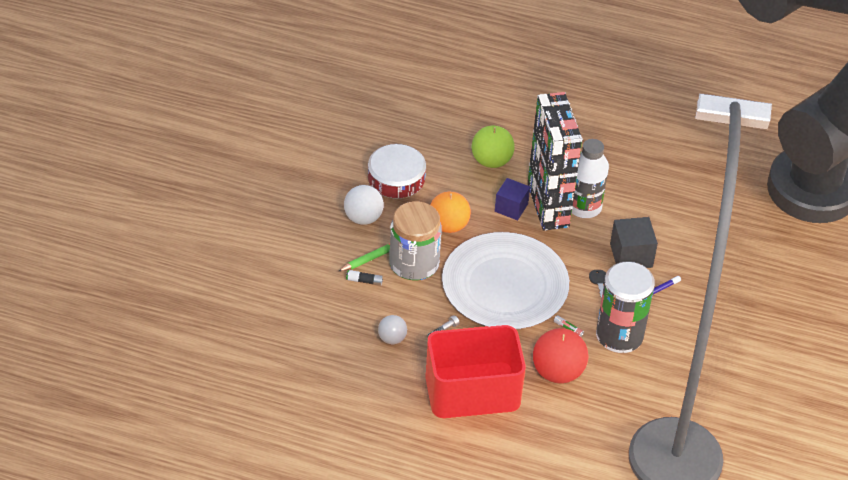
Euclidean the ball @ column 363, row 204–the can @ column 625, row 307:
0.42 m
camera depth of the spot at column 515, row 355:
2.45 m
dist the spot at column 485, row 365 to the block @ column 634, row 241:
0.29 m
